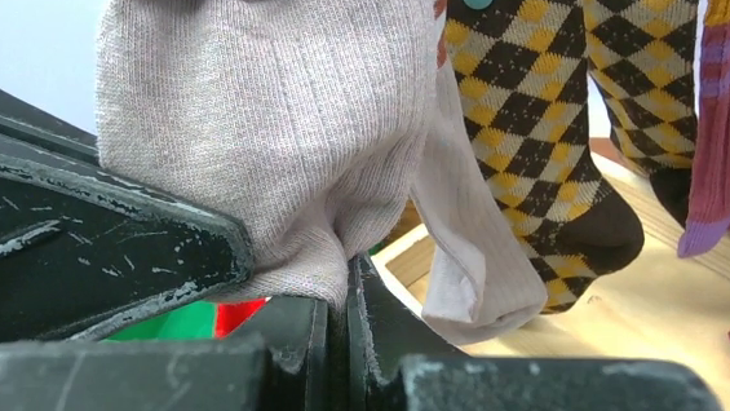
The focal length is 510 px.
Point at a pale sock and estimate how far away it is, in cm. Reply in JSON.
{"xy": [269, 65], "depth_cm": 10.1}
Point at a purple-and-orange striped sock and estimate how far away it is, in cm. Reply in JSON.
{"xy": [719, 164], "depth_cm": 27.4}
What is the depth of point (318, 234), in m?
0.111
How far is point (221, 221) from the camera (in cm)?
9.9
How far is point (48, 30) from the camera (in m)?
0.737
